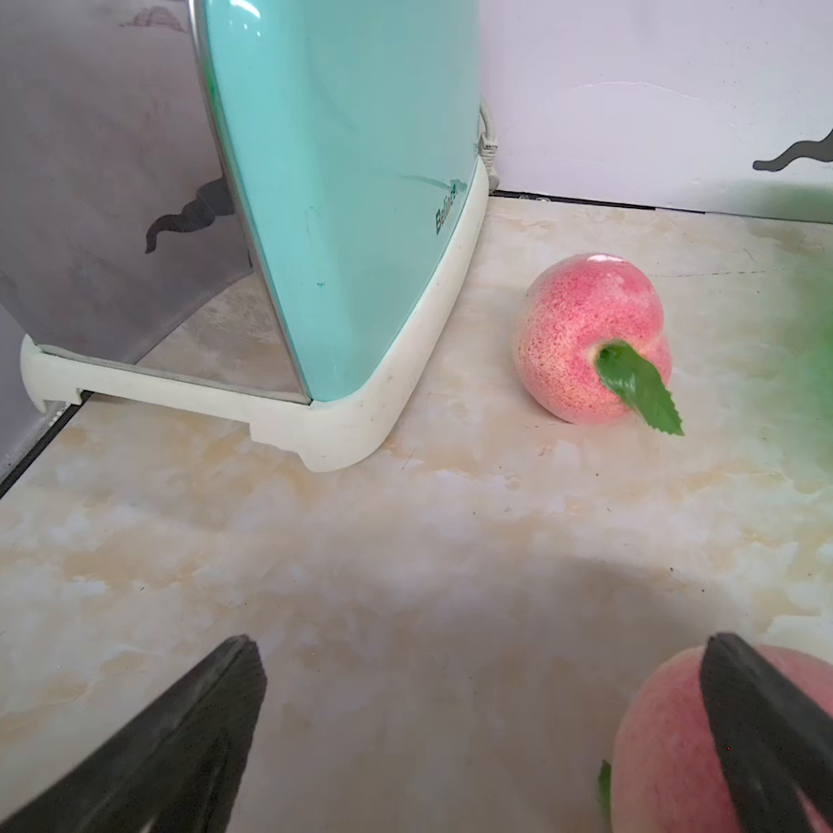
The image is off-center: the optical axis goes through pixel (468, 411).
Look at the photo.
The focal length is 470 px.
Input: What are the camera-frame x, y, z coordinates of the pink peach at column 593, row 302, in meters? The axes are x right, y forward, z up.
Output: [0.048, 0.187, 0.038]
